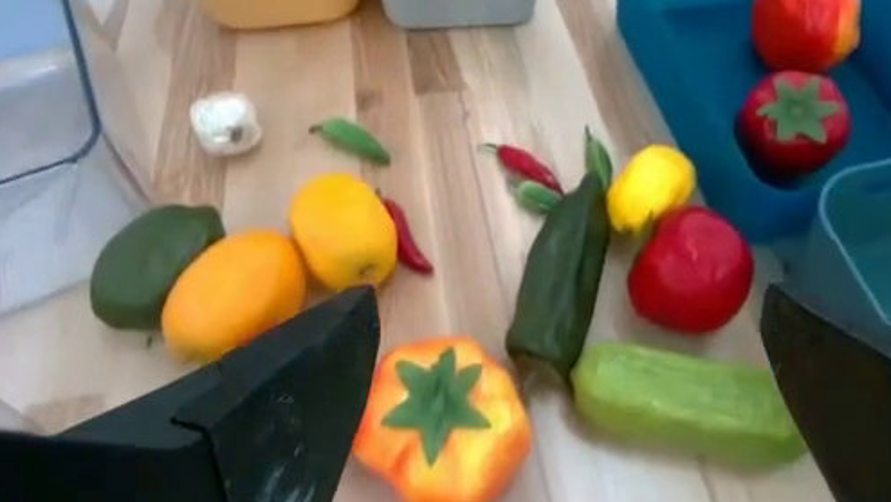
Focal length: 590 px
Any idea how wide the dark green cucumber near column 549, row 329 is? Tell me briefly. Looks like 4.2 cm.
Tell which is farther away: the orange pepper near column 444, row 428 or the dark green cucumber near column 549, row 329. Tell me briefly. the dark green cucumber
